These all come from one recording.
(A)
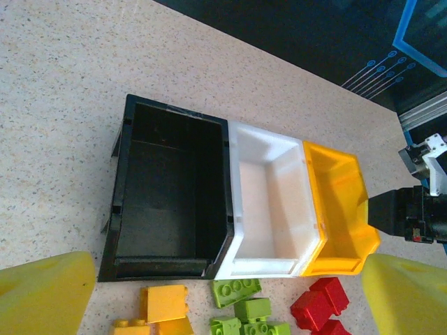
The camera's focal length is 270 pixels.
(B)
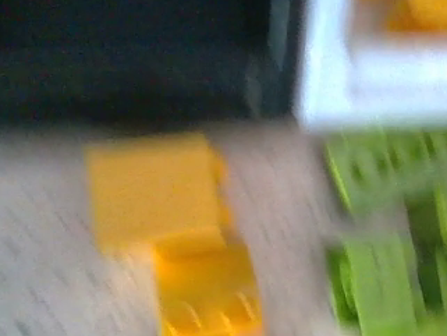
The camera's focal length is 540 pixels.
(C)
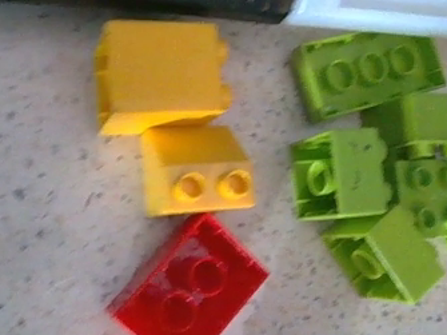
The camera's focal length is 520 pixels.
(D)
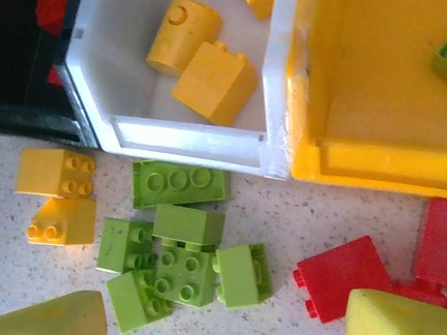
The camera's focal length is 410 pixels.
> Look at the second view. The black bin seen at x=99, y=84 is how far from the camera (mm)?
170 mm
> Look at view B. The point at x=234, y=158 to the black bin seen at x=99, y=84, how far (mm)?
59 mm
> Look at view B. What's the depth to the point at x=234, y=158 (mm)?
207 mm
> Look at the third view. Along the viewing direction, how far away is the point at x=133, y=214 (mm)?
191 mm
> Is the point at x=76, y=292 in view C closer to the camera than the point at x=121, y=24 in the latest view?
yes
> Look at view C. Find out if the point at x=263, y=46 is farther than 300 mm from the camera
no
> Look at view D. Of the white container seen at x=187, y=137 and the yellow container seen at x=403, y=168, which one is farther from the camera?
the white container
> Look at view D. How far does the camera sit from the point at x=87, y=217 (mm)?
282 mm
